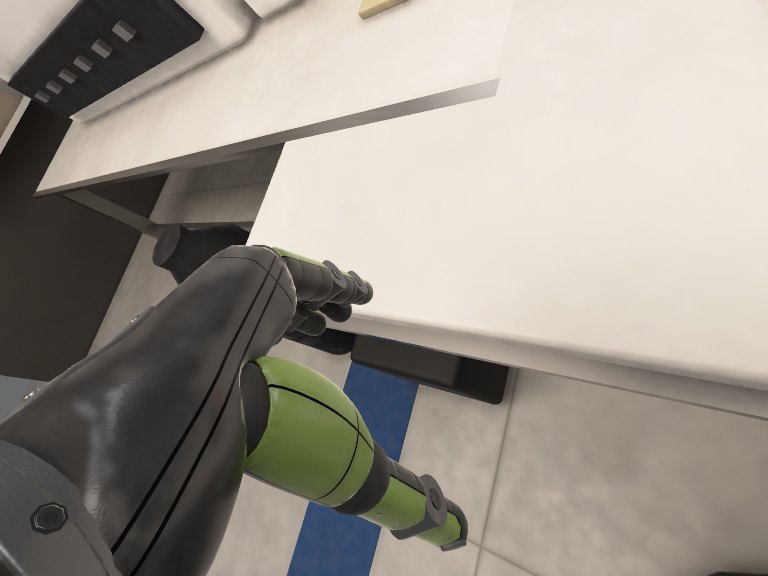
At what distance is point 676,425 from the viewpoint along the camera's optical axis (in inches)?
35.45

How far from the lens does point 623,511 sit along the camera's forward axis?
2.955 feet

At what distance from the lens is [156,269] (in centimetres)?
271.8

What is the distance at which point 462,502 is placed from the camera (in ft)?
3.607

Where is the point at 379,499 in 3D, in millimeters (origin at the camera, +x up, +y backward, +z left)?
(-62, -118, 1)

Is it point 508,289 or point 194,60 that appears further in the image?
point 194,60

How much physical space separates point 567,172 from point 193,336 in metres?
0.447

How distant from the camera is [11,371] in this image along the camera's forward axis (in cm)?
256.3

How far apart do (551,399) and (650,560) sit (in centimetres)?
37.2

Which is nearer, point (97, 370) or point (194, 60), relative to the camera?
point (97, 370)

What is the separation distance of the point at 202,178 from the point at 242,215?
0.752m

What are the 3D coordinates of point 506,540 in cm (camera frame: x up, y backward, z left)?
(-63.2, -100.9, -30.6)

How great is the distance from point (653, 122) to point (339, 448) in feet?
1.517

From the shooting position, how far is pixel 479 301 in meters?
0.445

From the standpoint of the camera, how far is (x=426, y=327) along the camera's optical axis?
0.492m

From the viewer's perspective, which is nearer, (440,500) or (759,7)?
(440,500)

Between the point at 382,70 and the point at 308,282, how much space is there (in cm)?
66.5

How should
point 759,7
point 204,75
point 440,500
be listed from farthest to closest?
point 204,75 → point 759,7 → point 440,500

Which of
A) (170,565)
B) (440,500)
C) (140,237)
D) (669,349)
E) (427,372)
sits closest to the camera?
(170,565)

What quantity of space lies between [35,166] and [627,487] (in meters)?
3.451

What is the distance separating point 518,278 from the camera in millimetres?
429

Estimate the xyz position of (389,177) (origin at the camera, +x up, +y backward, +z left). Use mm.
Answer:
(164, -599, -8)

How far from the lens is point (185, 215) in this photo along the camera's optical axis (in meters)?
2.755
